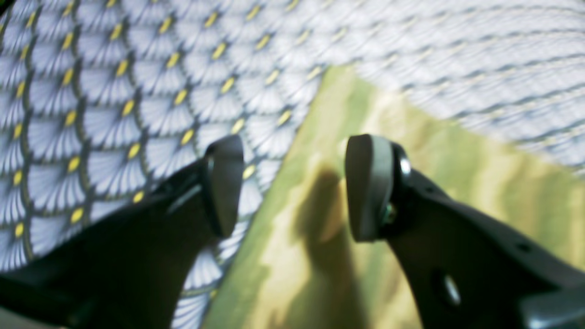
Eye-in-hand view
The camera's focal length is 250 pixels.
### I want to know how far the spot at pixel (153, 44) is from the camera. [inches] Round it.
around 6 inches

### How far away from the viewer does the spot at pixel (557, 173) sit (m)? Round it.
around 0.16 meters

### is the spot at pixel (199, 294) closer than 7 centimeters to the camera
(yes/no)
no

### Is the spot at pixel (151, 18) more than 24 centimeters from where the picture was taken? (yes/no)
no

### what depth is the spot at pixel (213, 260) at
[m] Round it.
around 0.12 meters

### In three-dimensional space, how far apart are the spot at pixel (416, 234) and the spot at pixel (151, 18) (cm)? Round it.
around 20 centimeters

